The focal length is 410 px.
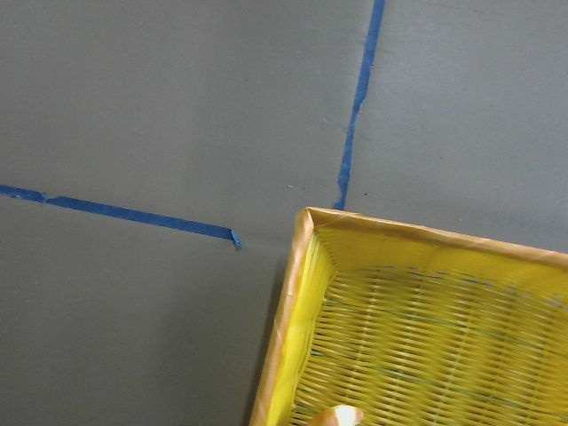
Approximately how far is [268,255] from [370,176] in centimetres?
11.5

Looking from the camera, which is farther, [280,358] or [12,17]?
[12,17]

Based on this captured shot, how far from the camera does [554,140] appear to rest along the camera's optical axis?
0.36 m

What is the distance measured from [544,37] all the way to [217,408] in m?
0.44

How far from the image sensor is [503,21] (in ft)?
1.24

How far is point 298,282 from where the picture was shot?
0.29m

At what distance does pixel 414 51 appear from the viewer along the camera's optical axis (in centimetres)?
38.0

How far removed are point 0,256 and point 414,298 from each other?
375 millimetres

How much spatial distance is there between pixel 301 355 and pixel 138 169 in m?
0.22

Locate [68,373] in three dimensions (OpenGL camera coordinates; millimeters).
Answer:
(-191, -143, -362)

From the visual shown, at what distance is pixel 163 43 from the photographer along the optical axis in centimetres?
39.8

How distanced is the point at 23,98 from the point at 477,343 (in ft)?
1.54

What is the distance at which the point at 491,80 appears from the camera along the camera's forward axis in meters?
0.37

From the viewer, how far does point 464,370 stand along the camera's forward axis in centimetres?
32.7

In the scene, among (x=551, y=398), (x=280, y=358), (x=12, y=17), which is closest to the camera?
(x=280, y=358)

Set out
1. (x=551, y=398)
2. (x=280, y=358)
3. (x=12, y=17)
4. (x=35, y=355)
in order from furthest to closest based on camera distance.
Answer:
(x=12, y=17)
(x=35, y=355)
(x=551, y=398)
(x=280, y=358)

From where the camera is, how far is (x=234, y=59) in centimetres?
39.1

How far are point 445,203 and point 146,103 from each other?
291 mm

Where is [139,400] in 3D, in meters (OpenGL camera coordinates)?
(-0.126, -0.164, -0.355)

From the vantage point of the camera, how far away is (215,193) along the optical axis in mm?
375

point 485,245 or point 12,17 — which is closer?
point 485,245

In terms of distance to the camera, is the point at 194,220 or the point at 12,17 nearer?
the point at 194,220

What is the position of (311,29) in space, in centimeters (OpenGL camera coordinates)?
(2.5, 17.3, -39.0)
